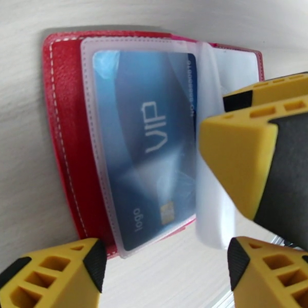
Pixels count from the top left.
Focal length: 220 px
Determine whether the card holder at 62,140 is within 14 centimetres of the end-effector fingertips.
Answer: Yep.
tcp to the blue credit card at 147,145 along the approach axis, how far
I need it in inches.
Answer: ~0.9 inches.
